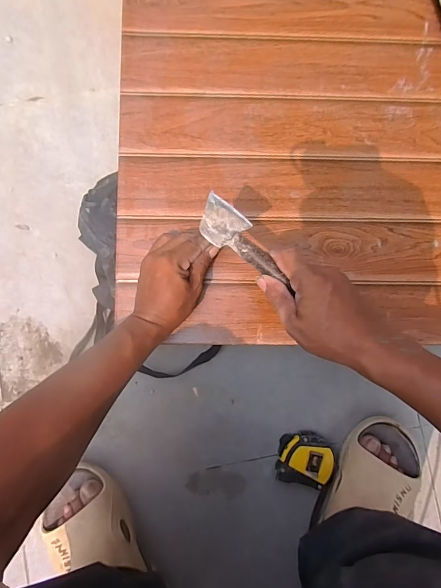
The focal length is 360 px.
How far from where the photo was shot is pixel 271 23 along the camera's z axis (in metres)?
0.489

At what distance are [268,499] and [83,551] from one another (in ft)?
0.824

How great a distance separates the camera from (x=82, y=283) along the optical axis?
1.803ft

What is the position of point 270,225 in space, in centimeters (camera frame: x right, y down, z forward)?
(6.6, -9.0, 47.4)

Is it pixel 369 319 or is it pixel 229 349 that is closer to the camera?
pixel 369 319

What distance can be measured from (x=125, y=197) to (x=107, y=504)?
1.319 ft

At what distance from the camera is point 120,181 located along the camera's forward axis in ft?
1.563

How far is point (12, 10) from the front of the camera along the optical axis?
0.581 metres

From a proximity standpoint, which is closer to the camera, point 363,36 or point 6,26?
point 363,36

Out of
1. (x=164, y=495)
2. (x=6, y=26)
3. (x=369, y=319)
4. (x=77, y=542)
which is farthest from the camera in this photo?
(x=6, y=26)

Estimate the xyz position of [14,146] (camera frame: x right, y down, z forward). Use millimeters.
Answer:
(-316, -227, 569)

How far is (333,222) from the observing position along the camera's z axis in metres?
0.473

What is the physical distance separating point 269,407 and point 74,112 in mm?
540

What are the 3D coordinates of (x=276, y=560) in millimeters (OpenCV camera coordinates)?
(80, 381, 517)

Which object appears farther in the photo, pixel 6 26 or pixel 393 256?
pixel 6 26

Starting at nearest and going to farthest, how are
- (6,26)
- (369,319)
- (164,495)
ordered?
(369,319) → (164,495) → (6,26)

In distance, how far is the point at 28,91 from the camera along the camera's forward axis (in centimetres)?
57.4

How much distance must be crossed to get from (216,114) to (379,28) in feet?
0.830

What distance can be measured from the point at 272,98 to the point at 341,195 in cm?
15.9

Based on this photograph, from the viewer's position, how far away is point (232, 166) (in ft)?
1.574

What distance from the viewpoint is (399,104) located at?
0.482 meters

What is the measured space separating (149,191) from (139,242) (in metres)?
0.069

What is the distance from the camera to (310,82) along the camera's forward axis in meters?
0.486
